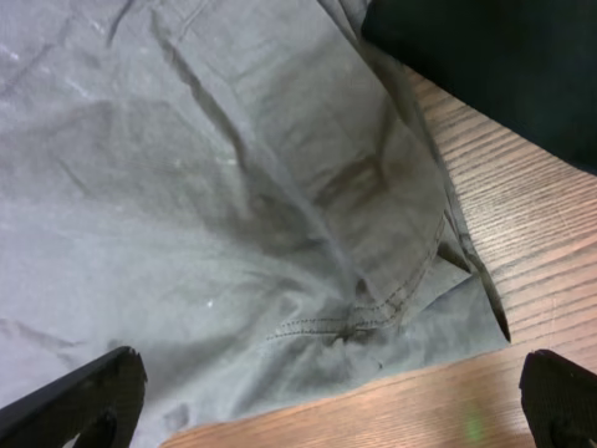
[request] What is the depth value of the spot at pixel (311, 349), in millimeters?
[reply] That's 263 mm.
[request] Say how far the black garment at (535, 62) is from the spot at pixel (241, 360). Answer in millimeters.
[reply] It's about 240 mm.
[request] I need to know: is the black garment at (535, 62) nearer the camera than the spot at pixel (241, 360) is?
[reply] yep
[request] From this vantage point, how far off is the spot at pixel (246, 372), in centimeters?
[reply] Roughly 28.2 cm from the viewpoint.
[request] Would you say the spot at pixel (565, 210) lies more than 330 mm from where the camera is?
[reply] nope
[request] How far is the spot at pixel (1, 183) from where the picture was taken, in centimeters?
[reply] I'd estimate 24.9 cm.
